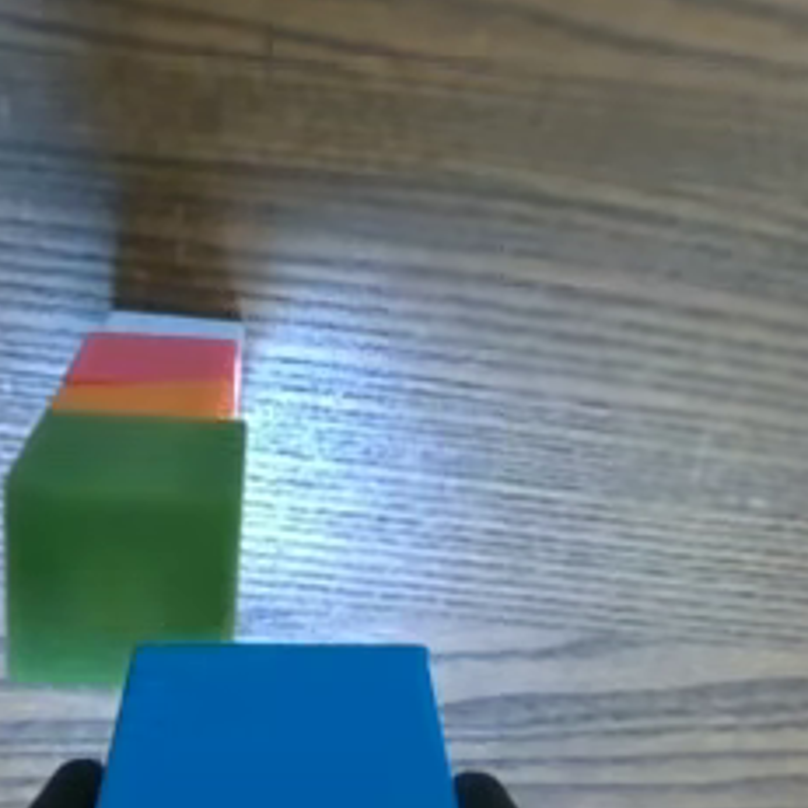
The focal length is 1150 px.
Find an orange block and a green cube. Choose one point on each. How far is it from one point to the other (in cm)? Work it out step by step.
Orange block: pixel (187, 400), depth ≈ 16.2 cm
Green cube: pixel (124, 487), depth ≈ 13.5 cm
Gap across the image ≈ 1.3 cm
Depth gap = 16.2 − 13.5 = 2.7 cm
Straight-line distance = √(gap across the image² + depth gap²) = √(1.3² + 2.7²) = 3.0 cm
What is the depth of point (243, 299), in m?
0.22
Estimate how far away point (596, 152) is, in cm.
21.2
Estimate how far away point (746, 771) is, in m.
0.26
